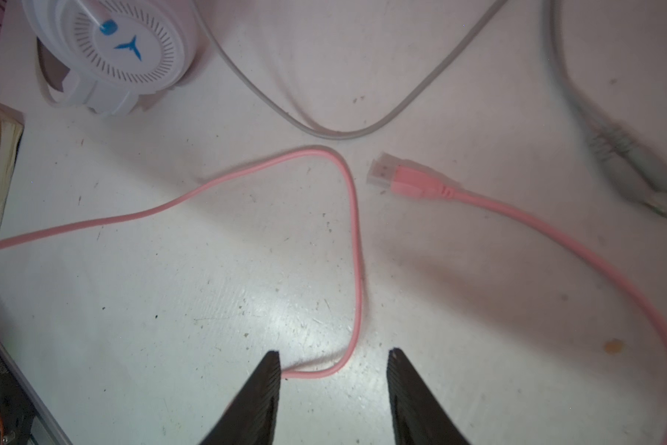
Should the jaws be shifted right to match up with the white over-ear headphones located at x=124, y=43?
no

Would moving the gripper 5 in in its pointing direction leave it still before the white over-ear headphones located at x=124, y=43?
yes

